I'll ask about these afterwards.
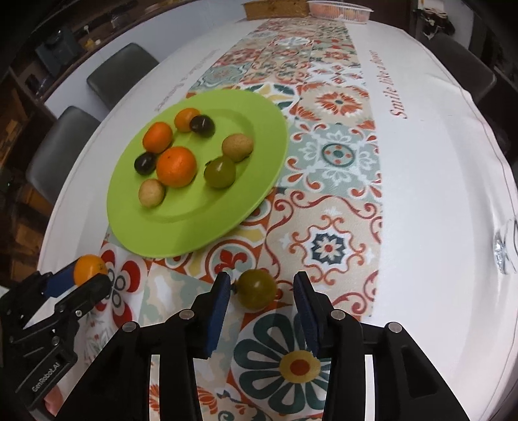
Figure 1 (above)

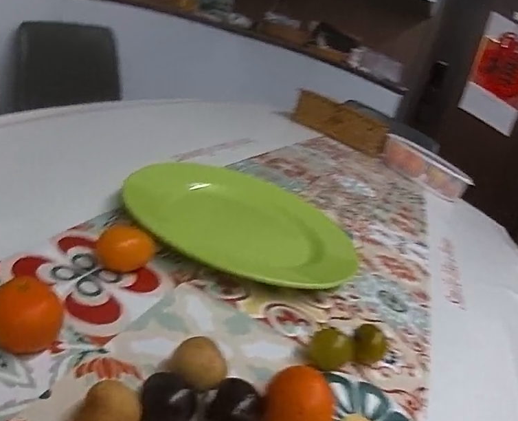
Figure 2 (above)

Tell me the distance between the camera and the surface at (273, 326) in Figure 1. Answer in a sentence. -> Along the camera's viewing axis, the surface at (273, 326) in Figure 1 is 130 mm out.
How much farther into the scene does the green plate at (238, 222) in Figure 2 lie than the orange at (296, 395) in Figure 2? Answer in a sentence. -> Compared with the orange at (296, 395) in Figure 2, the green plate at (238, 222) in Figure 2 is farther from the lens by 219 mm.
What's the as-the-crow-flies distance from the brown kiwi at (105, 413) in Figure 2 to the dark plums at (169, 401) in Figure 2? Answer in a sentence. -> The 3D distance between the brown kiwi at (105, 413) in Figure 2 and the dark plums at (169, 401) in Figure 2 comes to 31 mm.
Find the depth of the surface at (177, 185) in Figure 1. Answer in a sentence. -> The camera is separated from the surface at (177, 185) in Figure 1 by 170 mm.
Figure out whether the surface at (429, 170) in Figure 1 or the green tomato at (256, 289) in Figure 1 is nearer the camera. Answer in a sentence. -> Between the green tomato at (256, 289) in Figure 1 and the surface at (429, 170) in Figure 1, the one closer to the camera is the green tomato at (256, 289) in Figure 1.
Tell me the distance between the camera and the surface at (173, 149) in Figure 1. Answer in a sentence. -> The distance from the camera to the surface at (173, 149) in Figure 1 is 163 mm.
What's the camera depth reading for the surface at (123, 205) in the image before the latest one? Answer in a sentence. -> The surface at (123, 205) in the image before the latest one sits 185 mm from the camera.
